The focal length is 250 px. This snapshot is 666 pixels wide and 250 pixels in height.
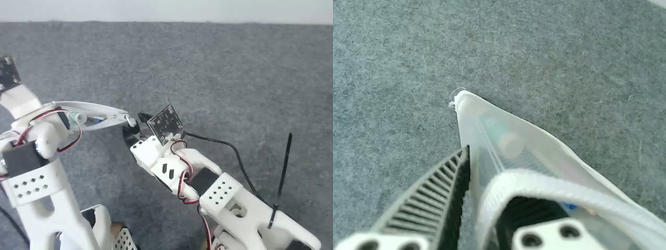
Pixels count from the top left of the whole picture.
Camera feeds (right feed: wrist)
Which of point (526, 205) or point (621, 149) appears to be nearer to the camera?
point (526, 205)

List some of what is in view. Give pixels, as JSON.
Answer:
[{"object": "clear pouch", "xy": [543, 152]}]

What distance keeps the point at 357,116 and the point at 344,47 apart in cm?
9.6

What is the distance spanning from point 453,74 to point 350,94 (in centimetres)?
12.7

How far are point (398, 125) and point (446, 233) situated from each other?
23.7 cm

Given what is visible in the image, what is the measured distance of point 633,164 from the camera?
0.316 m

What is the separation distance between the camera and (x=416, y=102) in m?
0.307

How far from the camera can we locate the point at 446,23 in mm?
342

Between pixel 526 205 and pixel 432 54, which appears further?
pixel 432 54

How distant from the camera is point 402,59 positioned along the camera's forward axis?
0.320 meters

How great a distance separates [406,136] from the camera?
294 millimetres

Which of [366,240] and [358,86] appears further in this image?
[358,86]

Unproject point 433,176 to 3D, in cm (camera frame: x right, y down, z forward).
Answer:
(-3.0, 2.4, 11.3)

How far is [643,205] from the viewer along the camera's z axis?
303mm

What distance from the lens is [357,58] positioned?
12.34 inches

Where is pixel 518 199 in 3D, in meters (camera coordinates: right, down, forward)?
(0.008, 0.030, 0.099)

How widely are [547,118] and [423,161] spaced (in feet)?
0.531

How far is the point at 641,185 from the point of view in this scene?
310 millimetres
